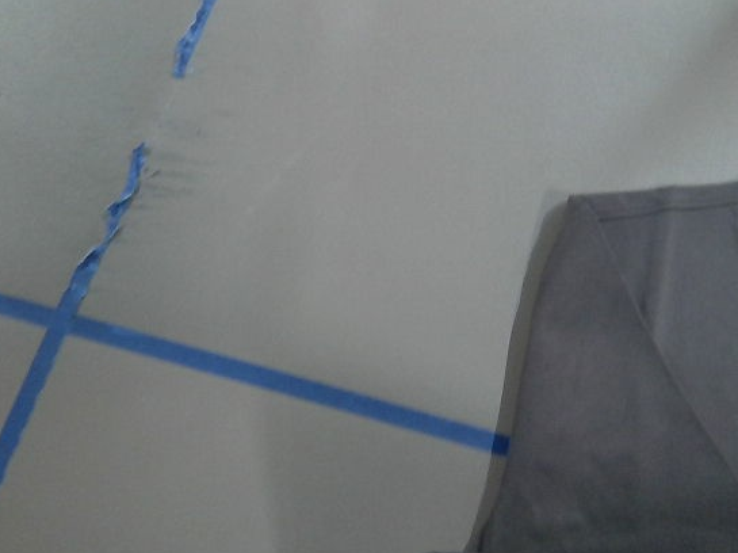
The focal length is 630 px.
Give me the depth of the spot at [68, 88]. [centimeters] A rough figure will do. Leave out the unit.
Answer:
35
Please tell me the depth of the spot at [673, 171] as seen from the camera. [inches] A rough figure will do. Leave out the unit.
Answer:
14
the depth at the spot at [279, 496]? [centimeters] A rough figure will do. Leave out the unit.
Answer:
29
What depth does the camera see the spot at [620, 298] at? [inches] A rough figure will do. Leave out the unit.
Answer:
13
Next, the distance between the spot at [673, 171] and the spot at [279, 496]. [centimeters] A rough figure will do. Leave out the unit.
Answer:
28
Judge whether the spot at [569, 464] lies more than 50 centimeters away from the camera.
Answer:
no
